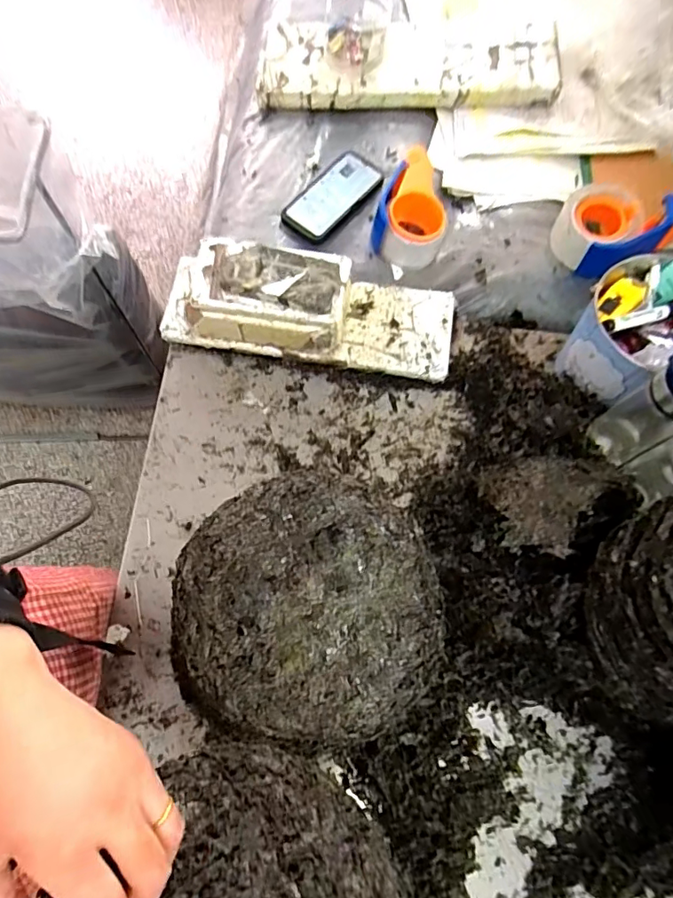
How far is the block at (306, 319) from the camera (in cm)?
66.4
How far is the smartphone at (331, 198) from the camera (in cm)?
75.7
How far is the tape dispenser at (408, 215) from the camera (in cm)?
71.8
